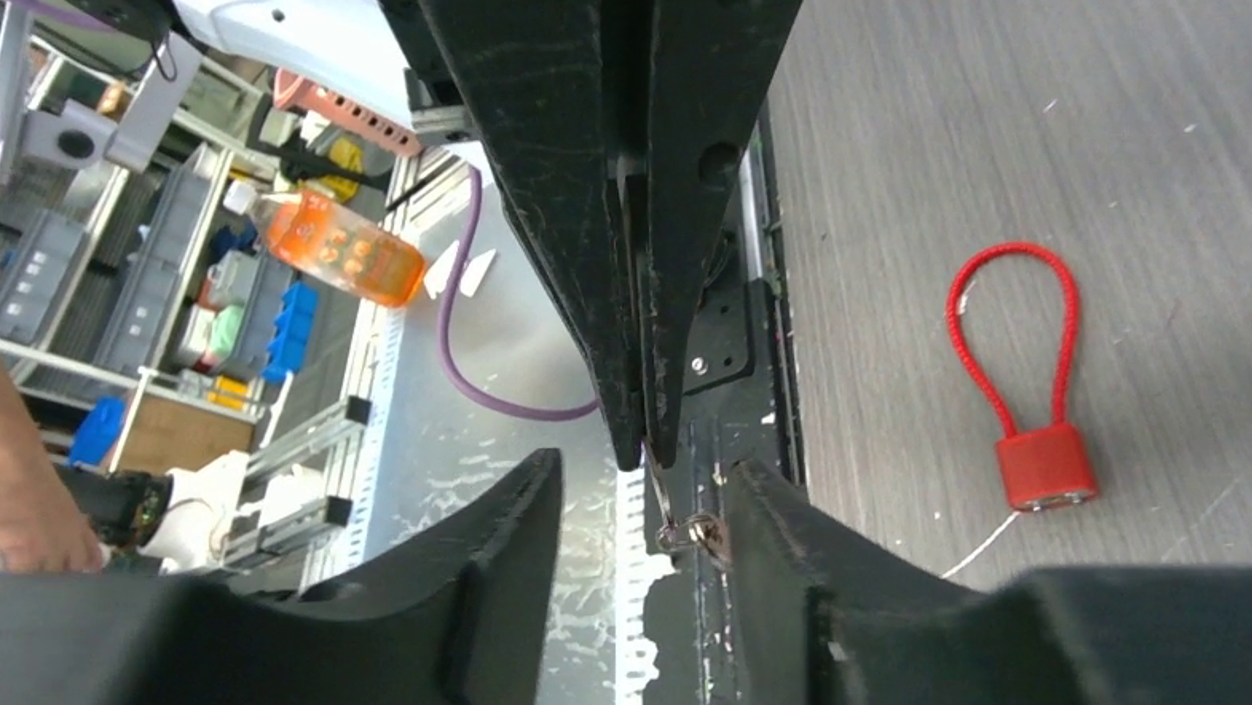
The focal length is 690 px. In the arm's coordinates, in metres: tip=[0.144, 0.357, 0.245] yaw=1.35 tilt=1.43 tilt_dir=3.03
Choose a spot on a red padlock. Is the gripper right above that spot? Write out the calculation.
Red padlock: pixel (1042, 453)
Spot straight below the gripper: (961, 621)
Error right in the image ~ 0.053 m
Error up in the image ~ 0.060 m
Image right, in the arm's axes = (cos(yaw), sin(yaw)) = (cos(1.35), sin(1.35)) = (0.219, 0.976)
Image up, in the arm's axes = (-sin(yaw), cos(yaw)) = (-0.976, 0.219)
Move = error right * image right + error up * image up = 0.053 * (0.219, 0.976) + 0.060 * (-0.976, 0.219) = (-0.047, 0.065) m
Target = tip + move = (0.144, 0.357) + (-0.047, 0.065) = (0.097, 0.422) m
Distance to move = sqrt((-0.047)**2 + 0.065**2) = 0.080 m
Lined up (within 0.02 m)? 0.080 >= 0.02, so no
